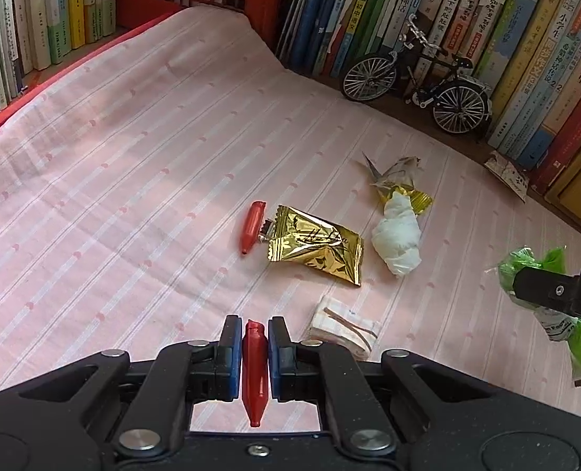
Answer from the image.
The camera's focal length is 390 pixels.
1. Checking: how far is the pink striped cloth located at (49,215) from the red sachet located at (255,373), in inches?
Somewhere around 8.5in.
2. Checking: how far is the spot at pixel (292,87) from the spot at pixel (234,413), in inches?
Somewhere around 12.5in.
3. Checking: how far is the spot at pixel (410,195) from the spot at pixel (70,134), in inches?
Somewhere around 11.1in.
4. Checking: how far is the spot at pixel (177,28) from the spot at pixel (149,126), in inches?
Somewhere around 4.5in.
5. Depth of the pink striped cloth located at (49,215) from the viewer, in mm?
Maybe 250mm.
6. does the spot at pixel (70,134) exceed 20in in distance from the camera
No
